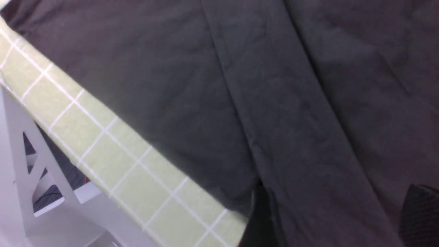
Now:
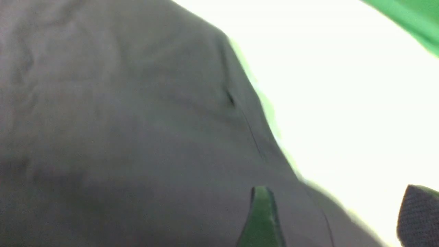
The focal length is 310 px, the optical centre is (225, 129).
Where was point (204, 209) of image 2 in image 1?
out of view
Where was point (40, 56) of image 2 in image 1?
out of view
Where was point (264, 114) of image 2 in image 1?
out of view
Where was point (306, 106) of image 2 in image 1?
out of view
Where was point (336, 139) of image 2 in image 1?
out of view
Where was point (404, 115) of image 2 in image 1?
out of view
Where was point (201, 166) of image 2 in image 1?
out of view
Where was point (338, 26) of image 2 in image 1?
out of view
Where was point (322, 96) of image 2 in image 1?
out of view
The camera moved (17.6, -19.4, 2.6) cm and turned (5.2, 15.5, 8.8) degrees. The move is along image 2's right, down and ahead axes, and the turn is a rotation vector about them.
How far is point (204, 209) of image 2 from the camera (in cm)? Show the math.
In image 1: out of view, so can't triangulate
Depth ≈ 29.8 cm
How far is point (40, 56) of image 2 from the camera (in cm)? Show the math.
In image 1: out of view, so can't triangulate
Depth ≈ 32.1 cm
